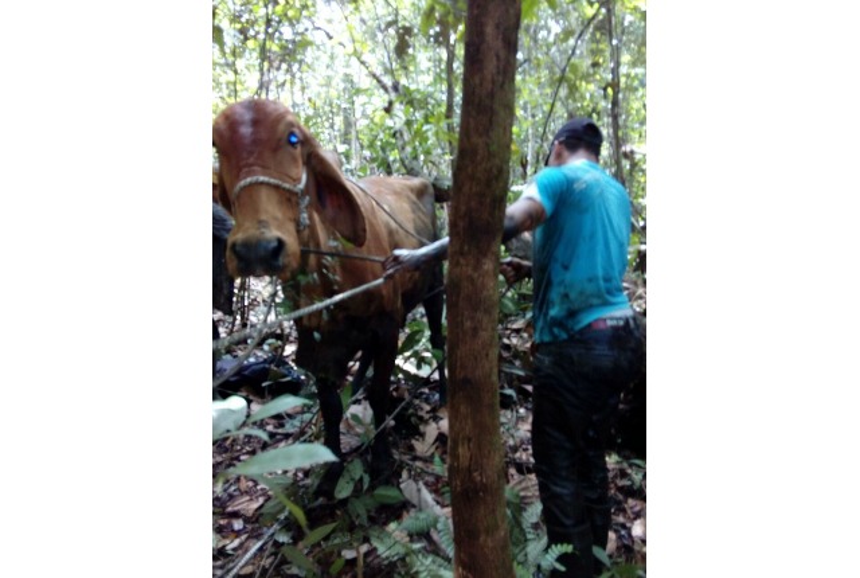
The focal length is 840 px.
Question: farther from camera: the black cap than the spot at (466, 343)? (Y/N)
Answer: Y

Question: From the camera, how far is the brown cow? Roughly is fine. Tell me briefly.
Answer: The depth is 3.4 metres.

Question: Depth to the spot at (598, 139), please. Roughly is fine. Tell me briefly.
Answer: The camera is 3.1 metres from the spot at (598, 139).

